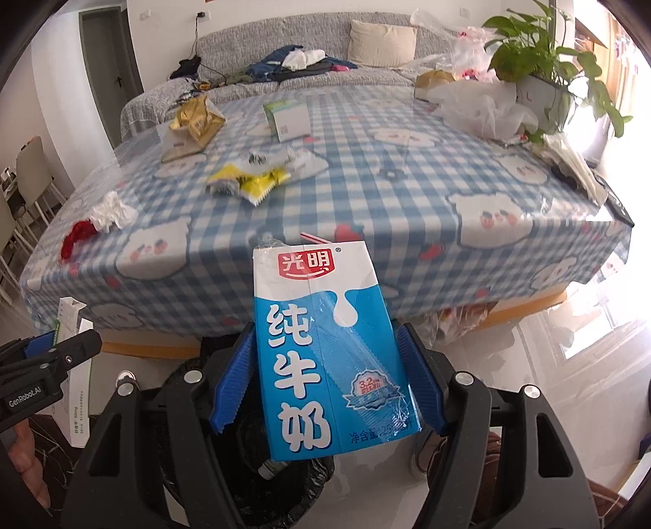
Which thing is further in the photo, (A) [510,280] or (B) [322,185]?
(A) [510,280]

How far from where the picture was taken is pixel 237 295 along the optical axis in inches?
9.54

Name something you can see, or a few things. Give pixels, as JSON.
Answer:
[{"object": "potted plant", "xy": [541, 81]}, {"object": "grey sofa", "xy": [312, 37]}]

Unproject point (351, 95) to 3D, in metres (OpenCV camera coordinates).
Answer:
(0.045, -0.397, 0.488)

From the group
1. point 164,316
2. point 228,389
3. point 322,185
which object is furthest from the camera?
point 164,316

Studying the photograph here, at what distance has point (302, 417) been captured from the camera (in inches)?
3.32

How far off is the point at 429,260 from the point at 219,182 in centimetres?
22.1

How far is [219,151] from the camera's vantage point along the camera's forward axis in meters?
0.319

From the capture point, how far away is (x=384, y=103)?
43.9cm

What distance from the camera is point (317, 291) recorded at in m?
0.119

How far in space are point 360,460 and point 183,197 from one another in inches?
23.01

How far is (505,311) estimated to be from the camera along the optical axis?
45.2 centimetres

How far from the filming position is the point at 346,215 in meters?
0.207

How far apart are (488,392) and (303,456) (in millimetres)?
70

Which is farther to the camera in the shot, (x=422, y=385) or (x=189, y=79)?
(x=189, y=79)

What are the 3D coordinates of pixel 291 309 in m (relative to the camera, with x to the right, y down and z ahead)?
(-0.018, 0.020, 0.113)

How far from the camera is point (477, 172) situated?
0.254 m

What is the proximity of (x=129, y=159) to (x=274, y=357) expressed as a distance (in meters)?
0.595
